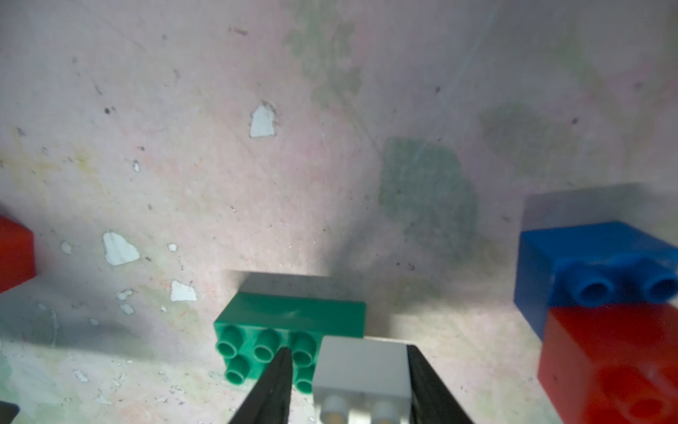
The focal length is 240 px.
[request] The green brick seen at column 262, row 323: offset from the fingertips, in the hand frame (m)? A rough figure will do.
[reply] To get to the green brick seen at column 262, row 323: 0.03 metres to the left, 0.00 metres up and 0.01 metres forward.
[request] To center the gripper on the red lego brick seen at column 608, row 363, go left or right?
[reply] Looks like right.
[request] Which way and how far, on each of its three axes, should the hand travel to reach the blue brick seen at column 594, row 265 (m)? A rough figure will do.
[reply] It needs 0.07 metres to the right, 0.05 metres up and 0.01 metres back.
